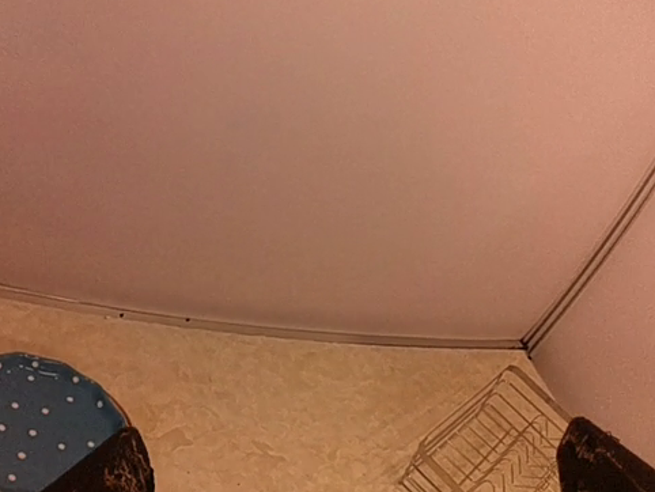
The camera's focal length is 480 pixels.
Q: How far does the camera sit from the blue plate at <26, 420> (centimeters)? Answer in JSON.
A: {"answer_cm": 40.1}
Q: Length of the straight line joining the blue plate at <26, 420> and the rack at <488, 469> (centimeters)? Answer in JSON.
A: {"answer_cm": 65.8}
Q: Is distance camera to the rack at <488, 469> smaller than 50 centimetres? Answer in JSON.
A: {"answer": false}
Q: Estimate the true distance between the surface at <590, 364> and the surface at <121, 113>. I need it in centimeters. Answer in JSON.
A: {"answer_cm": 101.0}
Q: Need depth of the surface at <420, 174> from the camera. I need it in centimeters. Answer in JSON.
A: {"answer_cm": 68.1}
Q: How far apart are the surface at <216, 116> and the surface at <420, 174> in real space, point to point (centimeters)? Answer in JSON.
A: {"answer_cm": 30.4}
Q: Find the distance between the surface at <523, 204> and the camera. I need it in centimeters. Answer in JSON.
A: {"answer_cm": 78.3}
